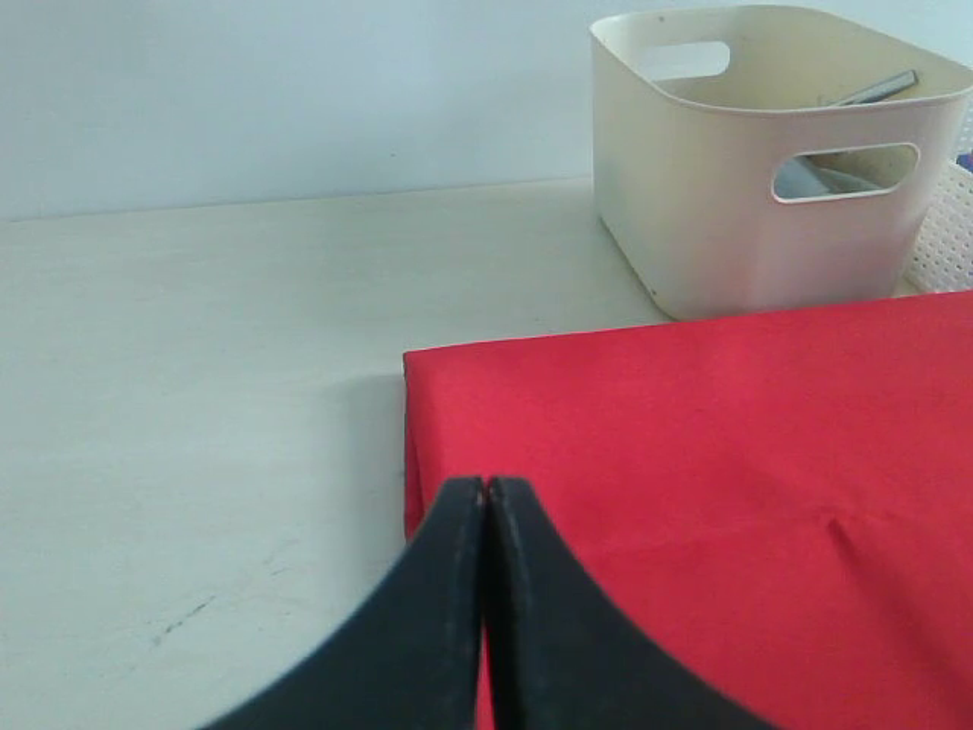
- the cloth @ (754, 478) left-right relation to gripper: right
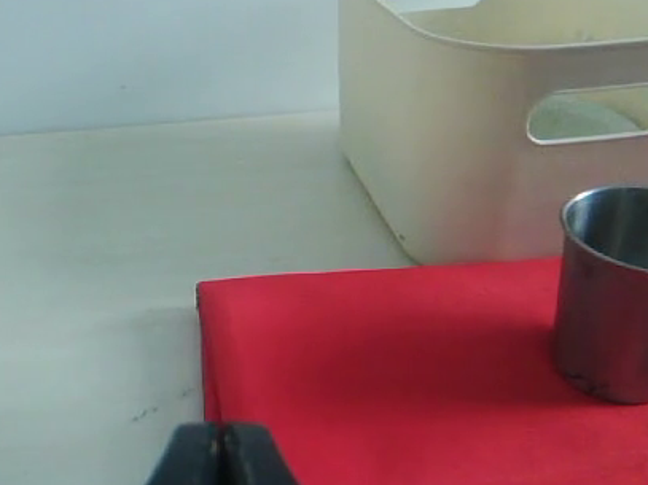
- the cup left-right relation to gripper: right
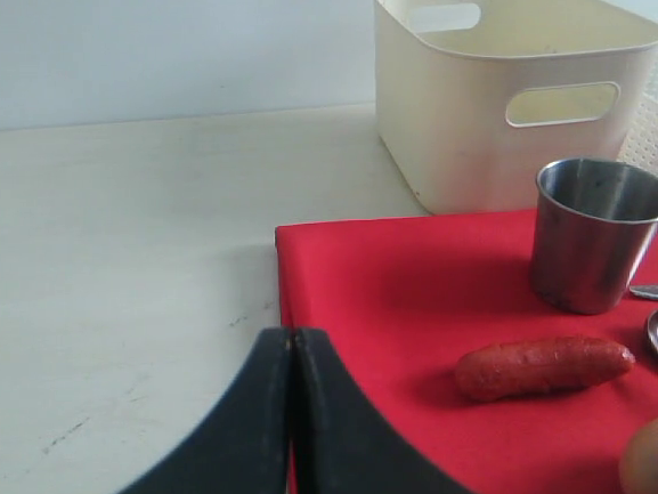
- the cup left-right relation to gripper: right
